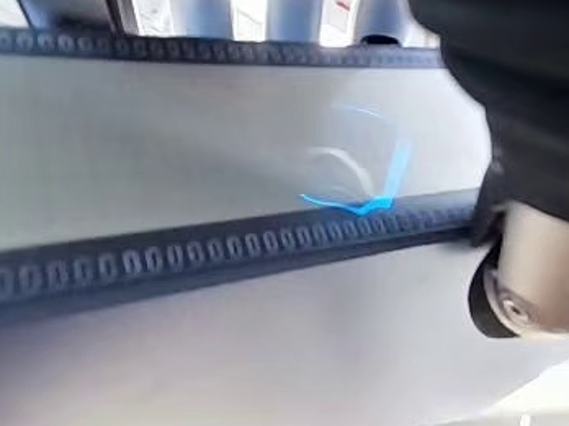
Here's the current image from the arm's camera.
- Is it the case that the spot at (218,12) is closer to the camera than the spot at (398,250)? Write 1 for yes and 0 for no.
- 0
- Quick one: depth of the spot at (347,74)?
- 4.2 in
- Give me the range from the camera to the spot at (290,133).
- 3.7 in
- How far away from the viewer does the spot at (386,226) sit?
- 3.4 in
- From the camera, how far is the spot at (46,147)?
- 3.0 in
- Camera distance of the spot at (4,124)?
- 3.0 in
